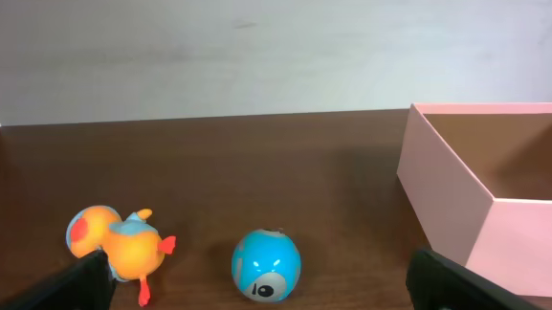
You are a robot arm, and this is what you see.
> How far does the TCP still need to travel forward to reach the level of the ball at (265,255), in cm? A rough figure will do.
11 cm
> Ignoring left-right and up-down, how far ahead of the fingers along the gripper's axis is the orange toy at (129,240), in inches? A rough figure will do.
6 in
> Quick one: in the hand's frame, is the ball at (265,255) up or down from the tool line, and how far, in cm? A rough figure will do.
Down by 11 cm
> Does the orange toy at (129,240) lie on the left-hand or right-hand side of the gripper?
Left
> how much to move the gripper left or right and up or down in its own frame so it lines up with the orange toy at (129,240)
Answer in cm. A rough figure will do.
Left by 12 cm, down by 12 cm
